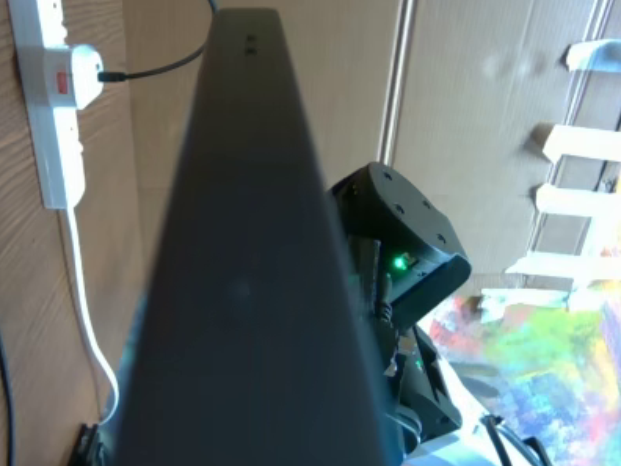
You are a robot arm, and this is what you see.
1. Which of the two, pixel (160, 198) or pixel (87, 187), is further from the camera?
pixel (160, 198)
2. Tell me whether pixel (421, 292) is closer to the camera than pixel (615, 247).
yes
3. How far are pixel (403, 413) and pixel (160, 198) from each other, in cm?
about 70.5 cm
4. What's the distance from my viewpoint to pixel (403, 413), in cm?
about 27.5 cm
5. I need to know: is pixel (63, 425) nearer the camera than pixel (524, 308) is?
yes
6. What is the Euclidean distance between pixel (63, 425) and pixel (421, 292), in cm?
about 44.1 cm
